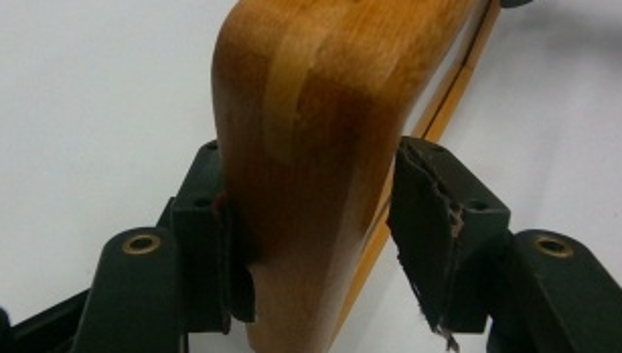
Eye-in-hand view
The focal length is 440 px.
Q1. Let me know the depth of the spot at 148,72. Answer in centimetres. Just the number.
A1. 22.0

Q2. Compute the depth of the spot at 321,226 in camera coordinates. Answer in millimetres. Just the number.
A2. 70

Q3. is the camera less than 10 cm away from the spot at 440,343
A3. No.

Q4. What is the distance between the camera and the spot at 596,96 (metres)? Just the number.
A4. 0.251

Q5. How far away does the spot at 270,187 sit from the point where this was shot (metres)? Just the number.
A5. 0.069

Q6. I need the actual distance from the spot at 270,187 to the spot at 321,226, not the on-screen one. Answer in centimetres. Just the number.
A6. 1.0

